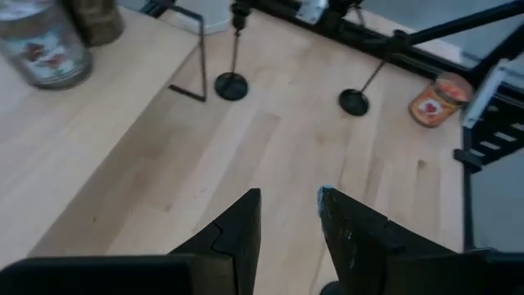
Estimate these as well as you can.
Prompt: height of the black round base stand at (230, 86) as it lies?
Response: 0.7 inches

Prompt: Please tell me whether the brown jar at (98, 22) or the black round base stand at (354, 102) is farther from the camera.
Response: the black round base stand

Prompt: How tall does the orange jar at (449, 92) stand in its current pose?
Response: 3.4 inches

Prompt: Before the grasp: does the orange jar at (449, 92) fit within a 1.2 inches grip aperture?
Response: no

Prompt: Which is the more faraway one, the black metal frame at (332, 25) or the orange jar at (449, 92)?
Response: the black metal frame

